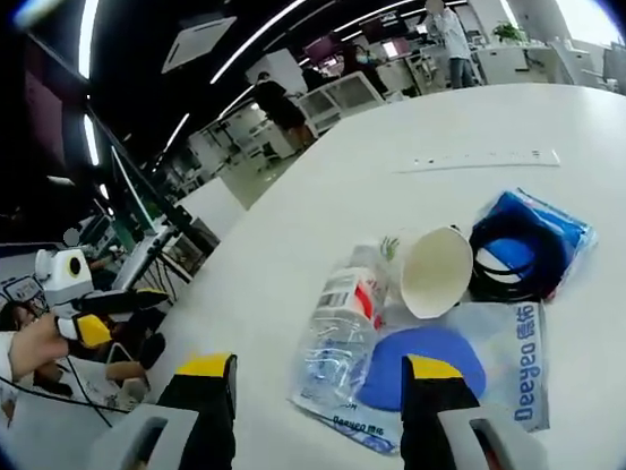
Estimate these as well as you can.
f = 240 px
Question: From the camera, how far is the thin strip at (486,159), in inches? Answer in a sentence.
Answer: The thin strip at (486,159) has a depth from the camera of 11.9 in.

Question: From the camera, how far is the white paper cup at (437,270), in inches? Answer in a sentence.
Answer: The white paper cup at (437,270) has a depth from the camera of 6.7 in.

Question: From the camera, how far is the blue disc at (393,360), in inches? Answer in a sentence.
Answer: The blue disc at (393,360) has a depth from the camera of 6.7 in.

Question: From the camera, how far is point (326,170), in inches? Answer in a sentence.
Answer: Point (326,170) has a depth from the camera of 23.7 in.

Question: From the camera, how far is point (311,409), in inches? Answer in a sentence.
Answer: Point (311,409) has a depth from the camera of 6.5 in.

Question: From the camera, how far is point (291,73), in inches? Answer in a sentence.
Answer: Point (291,73) has a depth from the camera of 171.7 in.

